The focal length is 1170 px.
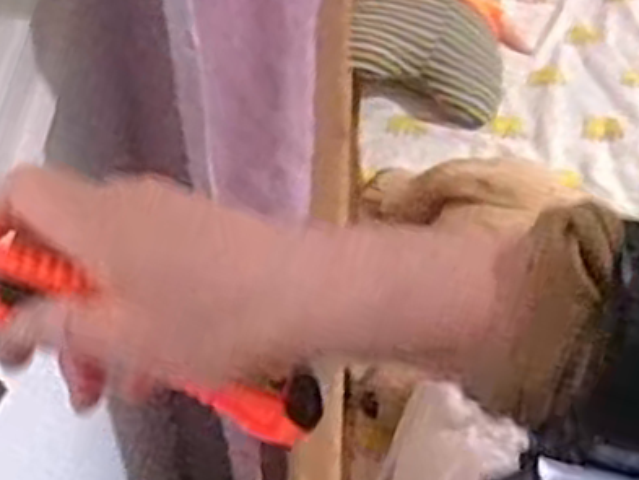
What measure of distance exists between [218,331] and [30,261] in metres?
0.076

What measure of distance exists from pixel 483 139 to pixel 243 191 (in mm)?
637

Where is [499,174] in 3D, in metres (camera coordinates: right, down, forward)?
(0.175, -0.063, 1.148)

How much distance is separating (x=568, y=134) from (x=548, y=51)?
165 millimetres

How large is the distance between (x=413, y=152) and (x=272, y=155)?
0.636 m

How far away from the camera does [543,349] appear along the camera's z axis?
0.342 meters

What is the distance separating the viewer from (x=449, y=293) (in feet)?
1.124

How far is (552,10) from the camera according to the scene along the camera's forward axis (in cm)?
152.0

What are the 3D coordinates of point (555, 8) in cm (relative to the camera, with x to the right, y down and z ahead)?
(30.0, -29.4, 152.0)

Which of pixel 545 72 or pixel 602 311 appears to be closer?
pixel 602 311

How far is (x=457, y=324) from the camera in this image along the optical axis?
344 mm

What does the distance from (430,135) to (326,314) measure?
3.413 ft

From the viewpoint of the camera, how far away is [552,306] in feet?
1.115

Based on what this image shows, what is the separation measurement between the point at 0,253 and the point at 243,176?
37.1 cm

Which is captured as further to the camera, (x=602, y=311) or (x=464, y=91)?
(x=464, y=91)

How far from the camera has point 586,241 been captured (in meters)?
0.346

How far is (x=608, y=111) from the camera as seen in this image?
1.391 meters

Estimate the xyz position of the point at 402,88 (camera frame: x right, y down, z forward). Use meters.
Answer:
(0.096, -0.176, 1.373)

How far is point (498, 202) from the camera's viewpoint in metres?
1.129

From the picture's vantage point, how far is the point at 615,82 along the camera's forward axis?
56.03 inches
